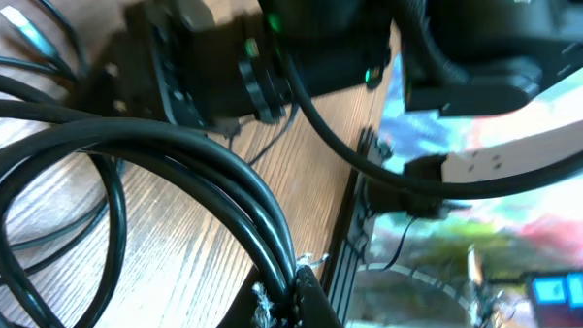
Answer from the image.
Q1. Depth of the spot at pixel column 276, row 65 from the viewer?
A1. 16.3 centimeters, roughly.

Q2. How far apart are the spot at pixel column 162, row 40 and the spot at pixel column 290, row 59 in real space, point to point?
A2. ~6.5 centimeters

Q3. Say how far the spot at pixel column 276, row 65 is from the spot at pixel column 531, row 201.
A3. Around 137.5 centimeters, point to point.

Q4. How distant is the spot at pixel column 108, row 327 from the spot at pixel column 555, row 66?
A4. That's roughly 30.1 centimeters.

